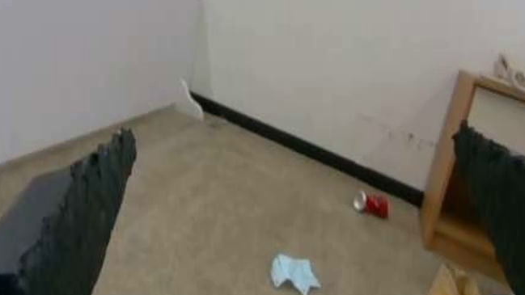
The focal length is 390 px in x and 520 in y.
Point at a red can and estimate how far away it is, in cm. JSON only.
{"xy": [366, 203], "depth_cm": 135.6}
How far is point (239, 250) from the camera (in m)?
0.980
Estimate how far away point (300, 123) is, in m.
1.655
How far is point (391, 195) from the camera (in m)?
1.559
